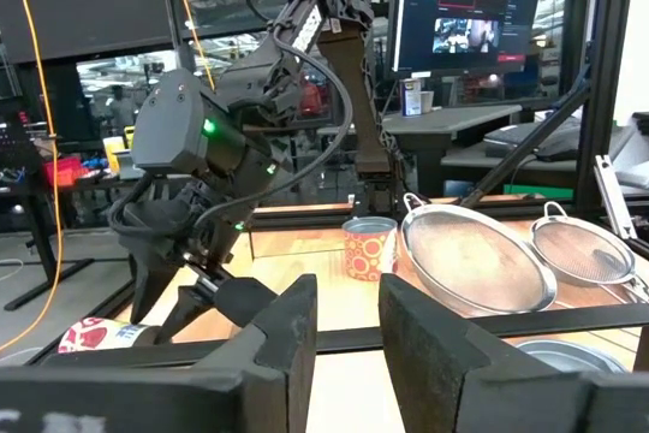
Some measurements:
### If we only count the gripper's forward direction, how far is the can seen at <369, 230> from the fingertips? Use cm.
33.0 cm

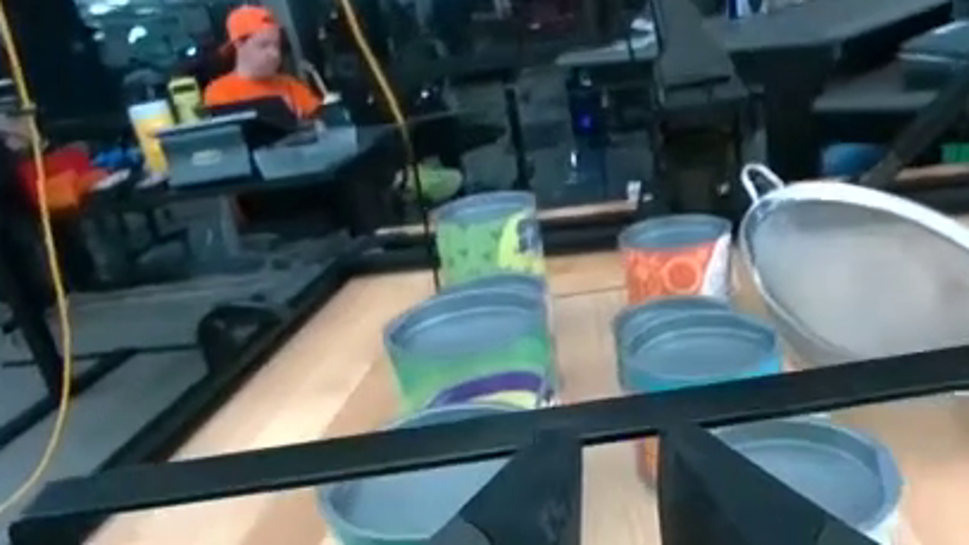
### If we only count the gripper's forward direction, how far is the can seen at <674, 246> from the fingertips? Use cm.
31.2 cm

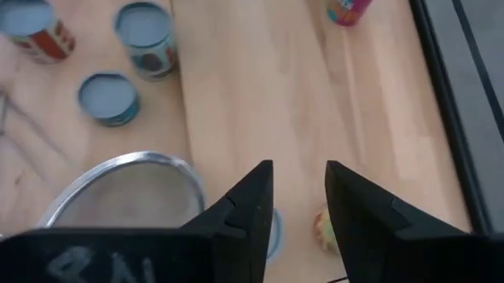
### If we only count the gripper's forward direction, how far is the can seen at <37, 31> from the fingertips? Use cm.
24.0 cm

